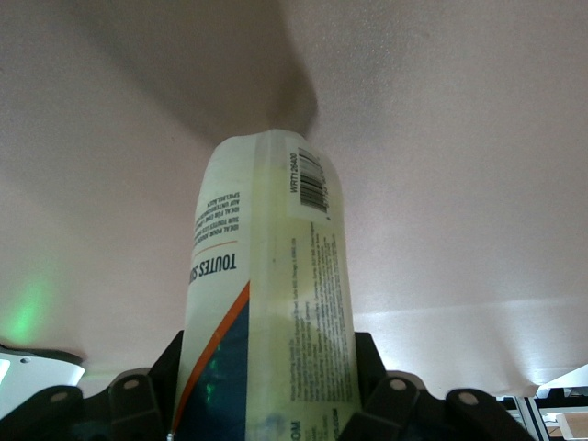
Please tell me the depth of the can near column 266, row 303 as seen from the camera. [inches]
About 4.5 in
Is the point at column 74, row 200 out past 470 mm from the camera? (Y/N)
N
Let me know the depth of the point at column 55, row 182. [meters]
About 0.236 m
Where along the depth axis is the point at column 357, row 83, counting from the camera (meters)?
About 0.182 m
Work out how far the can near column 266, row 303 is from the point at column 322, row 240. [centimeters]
About 3.4 cm
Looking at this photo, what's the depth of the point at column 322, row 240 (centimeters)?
About 13.3 cm
